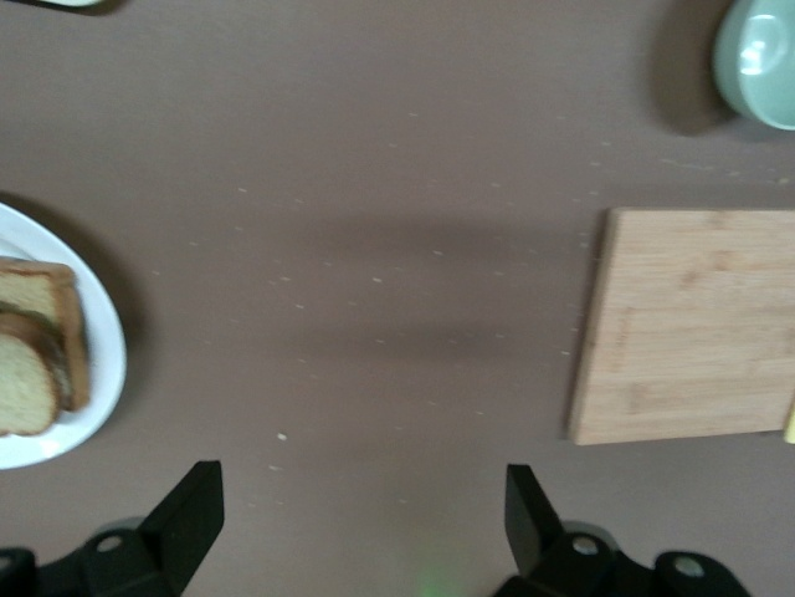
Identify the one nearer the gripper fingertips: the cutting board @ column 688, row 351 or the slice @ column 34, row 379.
The slice
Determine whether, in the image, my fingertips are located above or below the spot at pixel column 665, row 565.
Above
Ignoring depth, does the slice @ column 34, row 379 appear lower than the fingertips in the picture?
No
